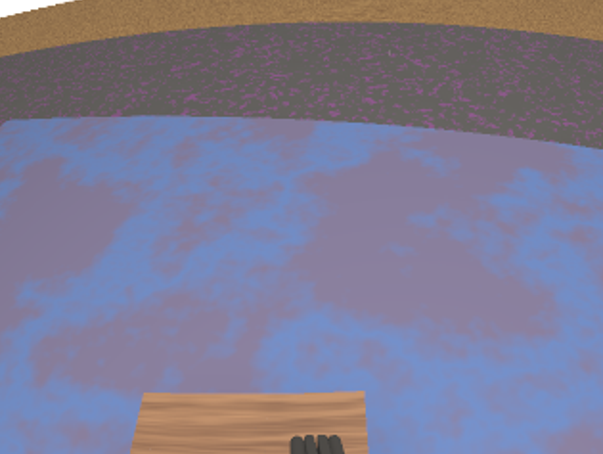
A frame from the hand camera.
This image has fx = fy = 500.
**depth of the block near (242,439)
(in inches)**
about 6.6 inches

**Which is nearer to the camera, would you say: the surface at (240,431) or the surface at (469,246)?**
the surface at (240,431)

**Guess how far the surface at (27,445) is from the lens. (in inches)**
about 7.8 inches

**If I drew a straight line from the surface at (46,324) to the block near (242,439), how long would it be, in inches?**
about 6.2 inches

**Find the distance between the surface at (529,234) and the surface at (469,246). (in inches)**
about 1.7 inches

